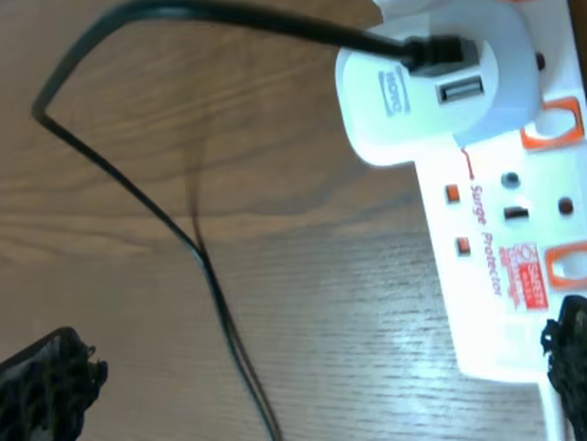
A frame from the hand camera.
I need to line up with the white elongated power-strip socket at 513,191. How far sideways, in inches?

right 3.2

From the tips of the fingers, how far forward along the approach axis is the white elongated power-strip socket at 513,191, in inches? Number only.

3.6

